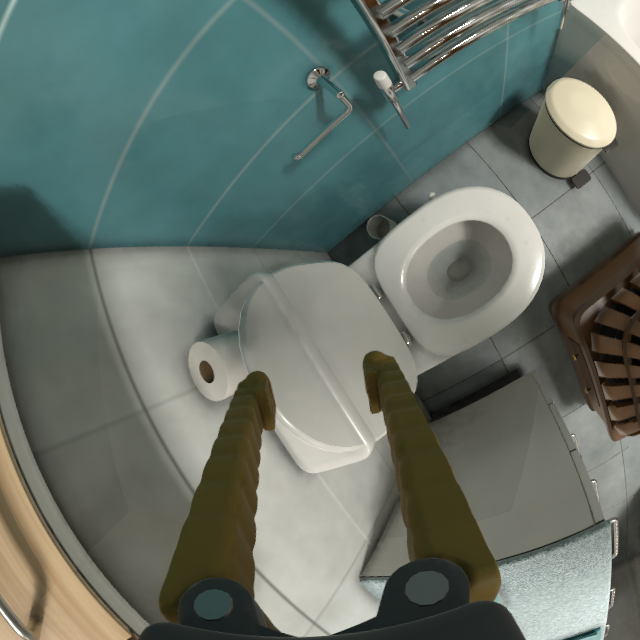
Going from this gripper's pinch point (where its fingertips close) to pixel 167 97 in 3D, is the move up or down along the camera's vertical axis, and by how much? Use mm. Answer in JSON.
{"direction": "up", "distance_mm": 364}

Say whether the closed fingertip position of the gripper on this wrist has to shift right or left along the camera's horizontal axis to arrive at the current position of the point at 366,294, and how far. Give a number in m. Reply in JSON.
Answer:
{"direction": "right", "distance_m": 0.117}

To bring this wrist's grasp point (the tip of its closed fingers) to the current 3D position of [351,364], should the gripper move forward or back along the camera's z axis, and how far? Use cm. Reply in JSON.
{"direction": "forward", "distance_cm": 28.5}

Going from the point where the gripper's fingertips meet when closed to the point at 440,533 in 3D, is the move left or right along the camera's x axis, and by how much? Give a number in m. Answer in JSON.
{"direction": "right", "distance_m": 0.032}

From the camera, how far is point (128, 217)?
422 millimetres

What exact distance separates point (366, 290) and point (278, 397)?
0.42m

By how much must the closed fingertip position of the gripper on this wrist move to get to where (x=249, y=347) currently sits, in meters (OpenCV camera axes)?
(-0.096, -0.017, 0.154)

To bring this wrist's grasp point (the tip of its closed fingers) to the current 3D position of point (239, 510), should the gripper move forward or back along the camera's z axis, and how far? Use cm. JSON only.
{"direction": "back", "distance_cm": 14.7}

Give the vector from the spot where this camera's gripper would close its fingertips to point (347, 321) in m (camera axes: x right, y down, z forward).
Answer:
(0.057, -0.052, 0.348)

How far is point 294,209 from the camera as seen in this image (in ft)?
2.53

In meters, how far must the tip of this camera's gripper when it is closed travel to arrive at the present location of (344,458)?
0.29

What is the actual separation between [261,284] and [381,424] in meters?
0.33

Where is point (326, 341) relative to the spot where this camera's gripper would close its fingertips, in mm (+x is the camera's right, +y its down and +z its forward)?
(13, -17, 271)

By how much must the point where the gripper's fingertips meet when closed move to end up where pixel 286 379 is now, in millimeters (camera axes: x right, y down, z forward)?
(-47, 30, 169)

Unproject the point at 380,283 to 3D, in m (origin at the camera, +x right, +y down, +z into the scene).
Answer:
(0.161, -0.097, 0.739)

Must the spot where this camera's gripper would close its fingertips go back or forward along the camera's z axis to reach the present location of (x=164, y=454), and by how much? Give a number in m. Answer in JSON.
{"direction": "forward", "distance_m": 0.125}

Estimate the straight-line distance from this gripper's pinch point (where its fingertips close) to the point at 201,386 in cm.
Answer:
31.0

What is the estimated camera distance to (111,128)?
25.0 cm

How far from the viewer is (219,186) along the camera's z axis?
1.681ft
